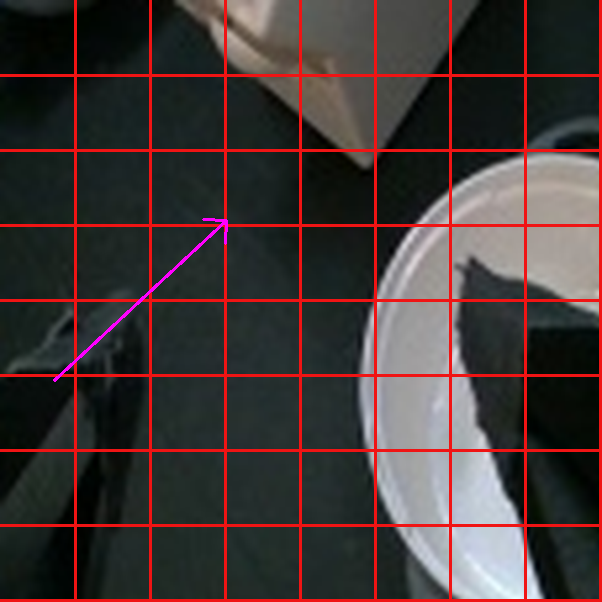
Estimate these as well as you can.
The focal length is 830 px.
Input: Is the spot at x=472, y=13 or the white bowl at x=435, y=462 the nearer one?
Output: The white bowl at x=435, y=462
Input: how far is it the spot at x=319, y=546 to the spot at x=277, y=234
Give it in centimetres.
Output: ~12.3 cm
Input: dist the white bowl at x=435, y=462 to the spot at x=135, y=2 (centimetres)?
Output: ~30.6 cm
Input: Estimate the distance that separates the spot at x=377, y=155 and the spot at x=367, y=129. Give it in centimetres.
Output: ~2.2 cm
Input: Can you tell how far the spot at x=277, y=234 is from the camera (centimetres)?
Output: ~43.0 cm
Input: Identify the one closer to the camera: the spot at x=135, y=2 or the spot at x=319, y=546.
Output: The spot at x=319, y=546
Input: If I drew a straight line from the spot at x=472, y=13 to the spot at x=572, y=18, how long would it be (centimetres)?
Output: ~5.0 cm
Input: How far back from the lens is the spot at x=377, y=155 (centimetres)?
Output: ~41.9 cm
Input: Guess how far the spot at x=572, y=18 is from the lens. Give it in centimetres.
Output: ~41.6 cm
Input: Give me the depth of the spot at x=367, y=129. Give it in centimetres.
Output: ~39.9 cm
